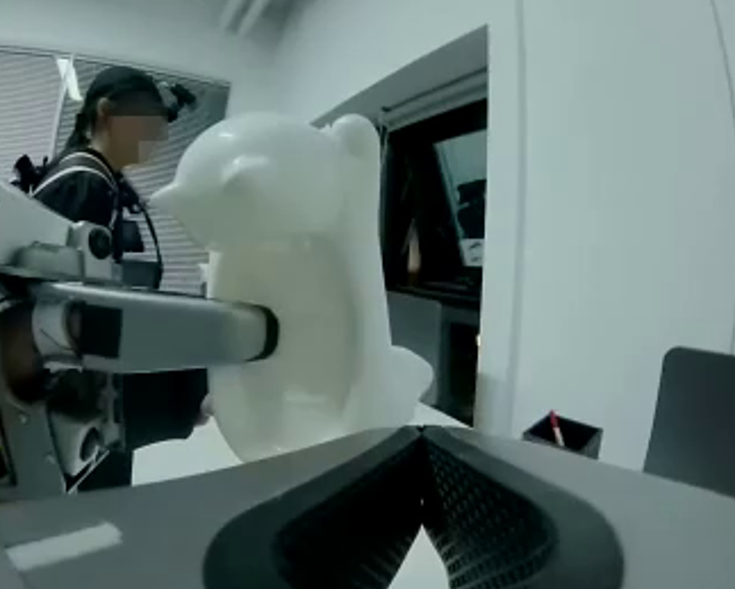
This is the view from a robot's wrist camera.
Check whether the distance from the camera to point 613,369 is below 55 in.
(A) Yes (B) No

A

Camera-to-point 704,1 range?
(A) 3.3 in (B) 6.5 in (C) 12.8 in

C

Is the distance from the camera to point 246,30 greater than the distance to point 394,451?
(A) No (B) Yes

B

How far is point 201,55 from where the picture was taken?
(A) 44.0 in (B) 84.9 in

B

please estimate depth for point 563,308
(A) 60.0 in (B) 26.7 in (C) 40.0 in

B

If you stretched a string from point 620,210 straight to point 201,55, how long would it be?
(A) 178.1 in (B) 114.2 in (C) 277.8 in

B

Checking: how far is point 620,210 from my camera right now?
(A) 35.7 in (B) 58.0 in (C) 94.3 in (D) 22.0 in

D

